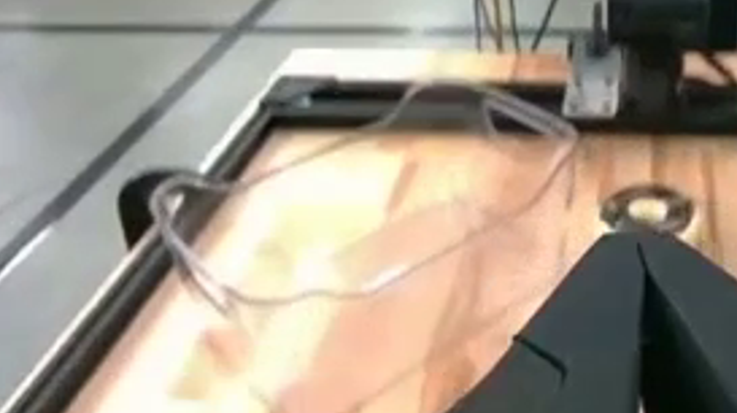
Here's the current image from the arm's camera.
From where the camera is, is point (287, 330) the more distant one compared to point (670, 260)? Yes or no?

yes

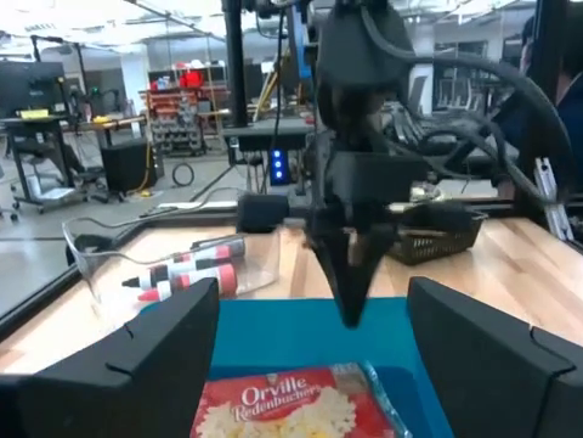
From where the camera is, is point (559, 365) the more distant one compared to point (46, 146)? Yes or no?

no

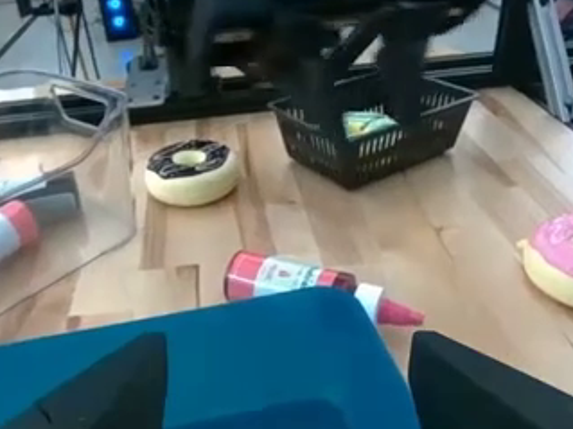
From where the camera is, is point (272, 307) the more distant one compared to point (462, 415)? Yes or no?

yes

